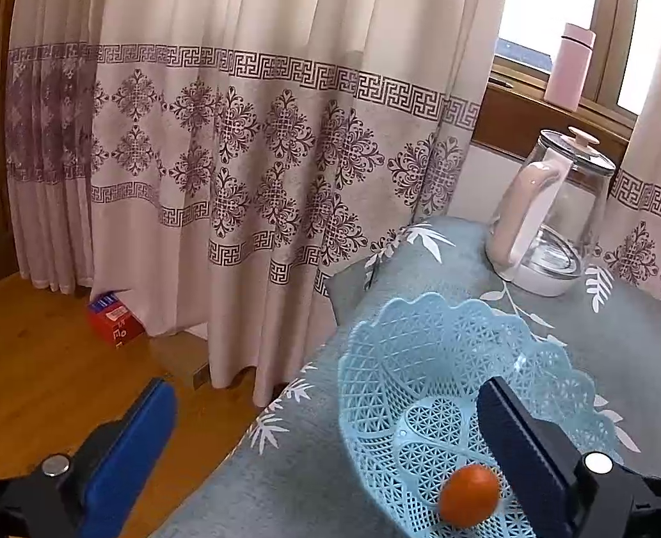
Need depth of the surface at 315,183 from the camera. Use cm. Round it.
74 cm or so.
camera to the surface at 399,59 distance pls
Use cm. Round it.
The surface at 399,59 sits about 57 cm away.
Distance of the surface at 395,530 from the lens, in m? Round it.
Estimated at 0.19 m.
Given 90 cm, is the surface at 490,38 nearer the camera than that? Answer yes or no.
Yes.
